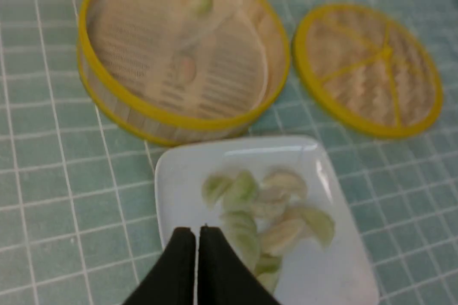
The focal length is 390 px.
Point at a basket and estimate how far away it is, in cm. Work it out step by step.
Location: (185, 95)
Edge pixels: (79, 73), (287, 73)
Size in the image = 287 - 79 = 208 px
Actual size ~ 25.0 cm
Distance from the camera = focal length * actual size / size in the image = 390 * 25.0 / 208 = 46.9 cm
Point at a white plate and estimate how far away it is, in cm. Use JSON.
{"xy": [327, 279], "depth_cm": 44.7}
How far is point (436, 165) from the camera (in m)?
0.578
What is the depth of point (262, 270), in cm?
41.0
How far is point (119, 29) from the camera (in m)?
0.486
